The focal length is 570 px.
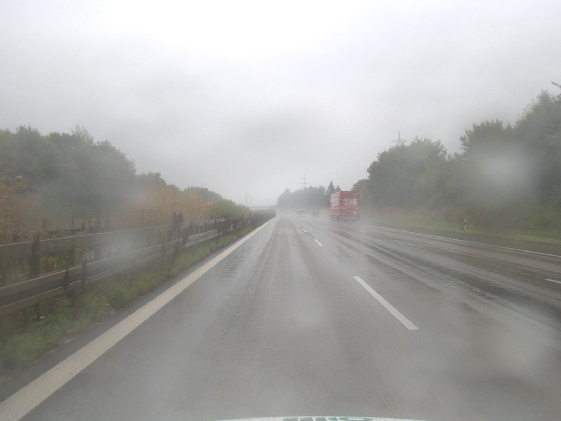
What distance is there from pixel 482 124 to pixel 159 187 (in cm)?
4784

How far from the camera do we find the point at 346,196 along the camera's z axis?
69943 mm

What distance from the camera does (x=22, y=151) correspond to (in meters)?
69.2

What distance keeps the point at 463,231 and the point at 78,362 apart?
41026mm

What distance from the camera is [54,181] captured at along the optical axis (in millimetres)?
73490

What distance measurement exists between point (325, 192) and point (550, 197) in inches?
1315

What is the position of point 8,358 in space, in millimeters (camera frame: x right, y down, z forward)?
(-2692, 1394, 5702)

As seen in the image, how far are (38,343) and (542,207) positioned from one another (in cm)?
3884

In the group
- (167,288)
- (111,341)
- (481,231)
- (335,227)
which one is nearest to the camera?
(111,341)

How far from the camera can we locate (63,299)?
8.30 meters

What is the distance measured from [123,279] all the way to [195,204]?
15475 mm

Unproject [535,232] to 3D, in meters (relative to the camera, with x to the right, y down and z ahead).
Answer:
(16.75, 1.35, 36.72)

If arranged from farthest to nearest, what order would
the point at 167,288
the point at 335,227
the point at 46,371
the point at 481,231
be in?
1. the point at 335,227
2. the point at 481,231
3. the point at 167,288
4. the point at 46,371

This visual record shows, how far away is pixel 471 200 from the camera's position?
56156 mm

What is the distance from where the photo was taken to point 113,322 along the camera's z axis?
7760 mm

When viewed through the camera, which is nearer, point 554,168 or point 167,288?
point 167,288

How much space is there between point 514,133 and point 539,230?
12.1 m

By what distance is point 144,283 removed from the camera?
36.1 feet

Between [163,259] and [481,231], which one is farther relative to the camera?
[481,231]

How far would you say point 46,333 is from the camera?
21.9 ft

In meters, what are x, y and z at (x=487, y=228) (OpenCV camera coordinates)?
(16.80, 1.36, 45.35)

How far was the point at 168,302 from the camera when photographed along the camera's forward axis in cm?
952
